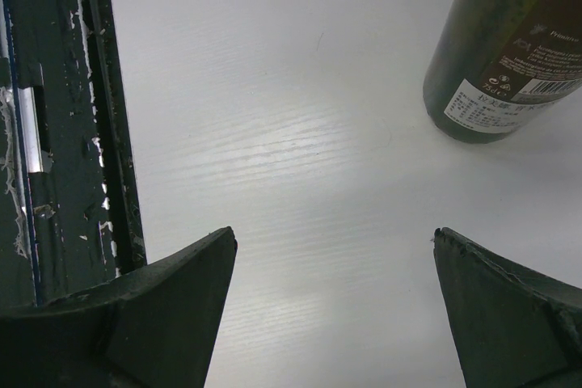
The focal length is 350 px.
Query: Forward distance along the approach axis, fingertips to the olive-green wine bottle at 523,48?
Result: About 40 millimetres along the axis.
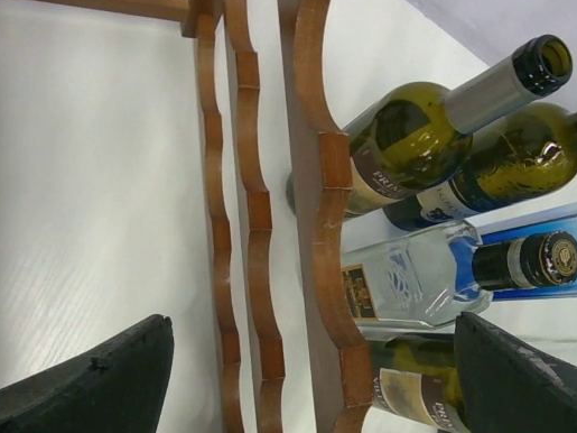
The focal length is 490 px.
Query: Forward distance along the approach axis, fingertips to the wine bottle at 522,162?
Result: About 210 millimetres along the axis.
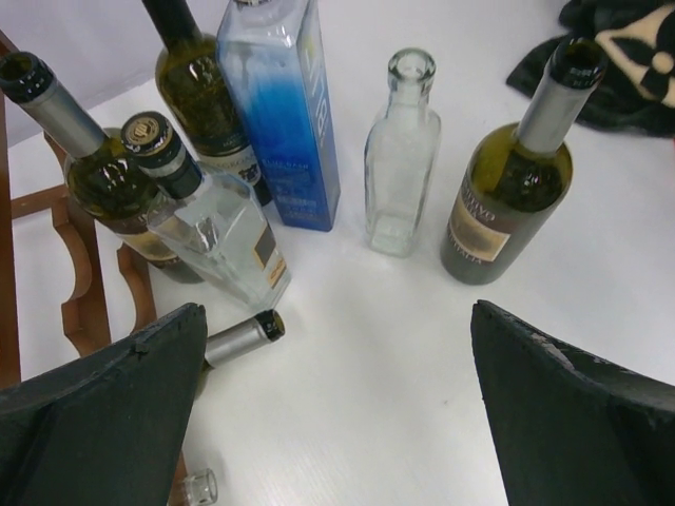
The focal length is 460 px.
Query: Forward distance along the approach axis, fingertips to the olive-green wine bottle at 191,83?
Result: About 258 millimetres along the axis.
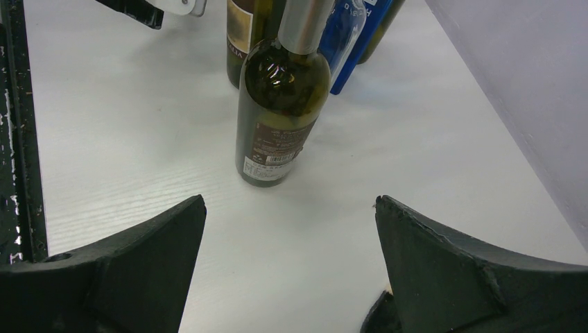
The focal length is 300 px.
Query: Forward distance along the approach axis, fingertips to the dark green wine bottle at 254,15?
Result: About 242 millimetres along the axis.
